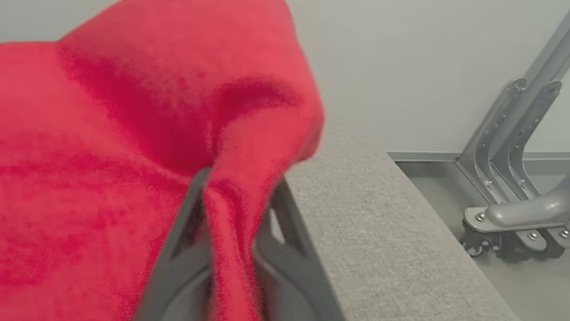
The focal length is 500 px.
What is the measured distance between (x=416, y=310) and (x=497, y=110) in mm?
710

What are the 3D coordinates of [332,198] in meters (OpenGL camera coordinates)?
(0.023, -0.019, -0.261)

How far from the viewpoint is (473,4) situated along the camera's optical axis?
71.7 cm

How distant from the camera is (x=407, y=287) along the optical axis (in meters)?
0.231

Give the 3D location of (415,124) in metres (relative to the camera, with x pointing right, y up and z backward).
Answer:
(0.213, 0.060, -0.867)

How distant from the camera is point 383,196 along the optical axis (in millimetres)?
274

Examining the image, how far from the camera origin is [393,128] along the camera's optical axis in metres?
0.858

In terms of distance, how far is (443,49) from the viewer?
761 mm

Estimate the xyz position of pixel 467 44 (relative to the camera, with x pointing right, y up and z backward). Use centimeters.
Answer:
(26.8, 17.0, -76.7)

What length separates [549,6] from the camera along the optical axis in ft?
2.509

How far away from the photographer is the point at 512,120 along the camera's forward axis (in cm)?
85.3

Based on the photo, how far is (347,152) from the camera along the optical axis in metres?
0.299

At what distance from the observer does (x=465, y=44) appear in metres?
0.769
